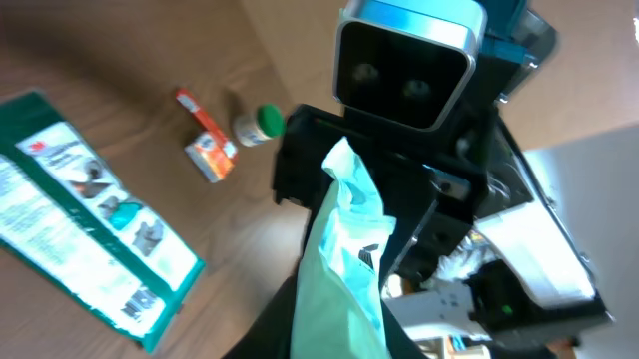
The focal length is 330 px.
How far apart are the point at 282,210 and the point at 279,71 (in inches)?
16.71

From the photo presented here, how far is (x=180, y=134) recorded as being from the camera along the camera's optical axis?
53.1 cm

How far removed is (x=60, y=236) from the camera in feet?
1.094

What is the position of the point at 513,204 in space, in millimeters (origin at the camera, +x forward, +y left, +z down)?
(259, -154, 20)

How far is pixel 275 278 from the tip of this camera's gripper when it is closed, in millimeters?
579

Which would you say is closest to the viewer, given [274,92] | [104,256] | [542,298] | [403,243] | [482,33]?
[482,33]

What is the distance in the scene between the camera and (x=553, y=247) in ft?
0.974

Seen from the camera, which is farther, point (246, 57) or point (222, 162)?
point (246, 57)

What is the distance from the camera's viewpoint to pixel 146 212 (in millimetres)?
422

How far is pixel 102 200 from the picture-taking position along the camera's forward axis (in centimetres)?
37.7

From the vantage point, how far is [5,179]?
0.308 metres

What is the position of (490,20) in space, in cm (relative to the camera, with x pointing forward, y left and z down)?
(10.1, -5.3, -5.0)

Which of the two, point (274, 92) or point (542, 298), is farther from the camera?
point (274, 92)

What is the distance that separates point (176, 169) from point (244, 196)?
0.156m

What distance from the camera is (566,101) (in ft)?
2.468

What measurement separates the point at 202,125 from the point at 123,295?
0.306 meters

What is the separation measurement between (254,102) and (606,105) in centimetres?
81.5

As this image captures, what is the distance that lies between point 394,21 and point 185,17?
0.660 meters

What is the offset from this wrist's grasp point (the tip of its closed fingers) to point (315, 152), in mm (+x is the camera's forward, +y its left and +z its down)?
(49, 2, -46)

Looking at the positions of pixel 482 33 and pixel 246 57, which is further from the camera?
pixel 246 57

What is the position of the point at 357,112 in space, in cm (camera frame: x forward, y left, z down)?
(14.8, -1.6, -3.1)

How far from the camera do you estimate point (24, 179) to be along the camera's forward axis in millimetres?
321

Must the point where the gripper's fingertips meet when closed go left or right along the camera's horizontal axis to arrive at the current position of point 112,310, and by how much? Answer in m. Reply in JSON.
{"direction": "left", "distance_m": 0.233}

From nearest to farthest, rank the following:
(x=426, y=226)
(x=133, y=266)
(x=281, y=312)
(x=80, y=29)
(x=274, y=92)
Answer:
(x=281, y=312) < (x=426, y=226) < (x=133, y=266) < (x=80, y=29) < (x=274, y=92)

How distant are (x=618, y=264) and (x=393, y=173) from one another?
8.995ft

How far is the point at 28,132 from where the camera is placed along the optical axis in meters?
0.337

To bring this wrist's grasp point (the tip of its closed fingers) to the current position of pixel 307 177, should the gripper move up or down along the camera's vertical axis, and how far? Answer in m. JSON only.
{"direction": "up", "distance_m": 0.035}
